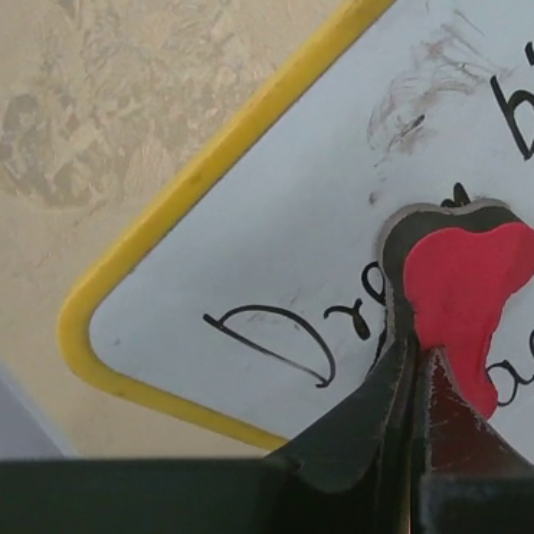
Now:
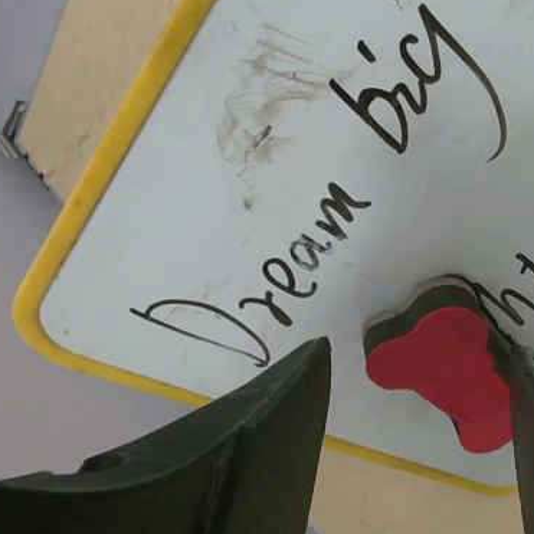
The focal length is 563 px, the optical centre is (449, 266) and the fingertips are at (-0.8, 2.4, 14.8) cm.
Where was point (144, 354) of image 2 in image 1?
[199, 373]
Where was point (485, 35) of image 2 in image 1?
out of view
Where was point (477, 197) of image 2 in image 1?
out of view
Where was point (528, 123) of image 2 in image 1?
out of view
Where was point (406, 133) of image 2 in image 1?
out of view
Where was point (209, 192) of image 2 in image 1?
[339, 179]
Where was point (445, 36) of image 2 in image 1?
out of view
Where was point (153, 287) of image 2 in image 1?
[240, 289]
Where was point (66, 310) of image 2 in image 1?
[126, 314]
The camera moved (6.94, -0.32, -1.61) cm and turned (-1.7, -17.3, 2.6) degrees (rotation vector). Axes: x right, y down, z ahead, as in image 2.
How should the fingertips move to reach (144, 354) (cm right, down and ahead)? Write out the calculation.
In image 1: (199, 373)
Lens distortion: small
With the camera's turn undone = (199, 373) rotated by (1.7, 17.3, -2.6) degrees = (388, 355)
Shift in x = 388 - 144 = 244 px
Pixels from centre = 388 - 449 = -61 px
Depth = (focal length * move right - pixels from centre * move ahead) / shift = (563 * 6.94 - (-61) * (-1.61)) / 244 = (3907.22 - 98.21) / 244 = 3809.01 / 244 = 15.6 cm
Right of the camera ≈ -8.6 cm
Down from the camera ≈ 2.5 cm
From the fingertips = (right, down, depth) - fingertips = (-8.6, 2.5, 15.6) - (-0.8, 2.4, 14.8) = (-7.8, 0.1, 0.8) cm
Between the fingers? no
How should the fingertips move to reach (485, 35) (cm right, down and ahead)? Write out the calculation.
In image 1: out of view, so can't triangulate
Estimated depth ≈ 13.1 cm
Right of the camera = (x - centre x) * depth / focal length = (485 - 449) * 13.1 / 563 = 0.8 cm
Down from the camera = (y - centre y) * depth / focal length = (35 - 266) * 13.1 / 563 = -5.4 cm
From the fingertips = (right, down, depth) - fingertips = (0.8, -5.4, 13.1) - (-0.8, 2.4, 14.8) = (1.6, -7.8, -1.7) cm
Between the fingers? no
